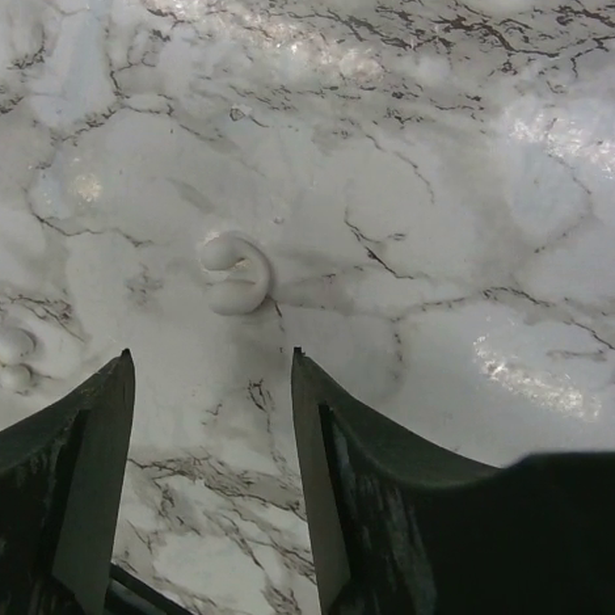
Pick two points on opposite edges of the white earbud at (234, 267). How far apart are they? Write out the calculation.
Actual size ≈ 3.0 cm
Edge pixels: (229, 234), (243, 314)
Size in the image = √((243 - 229)² + (314 - 234)²) = 81 px
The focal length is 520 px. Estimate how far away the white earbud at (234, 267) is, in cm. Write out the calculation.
Distance from the camera = focal length · actual size / size in the image = 520 · 3.0 / 81 = 19.3 cm
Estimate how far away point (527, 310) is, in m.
0.159
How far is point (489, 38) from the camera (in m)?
0.143
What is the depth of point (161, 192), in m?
0.188
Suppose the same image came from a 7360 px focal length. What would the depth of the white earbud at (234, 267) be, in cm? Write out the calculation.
Distance from the camera = focal length · actual size / size in the image = 7360 · 3.0 / 81 = 272.6 cm
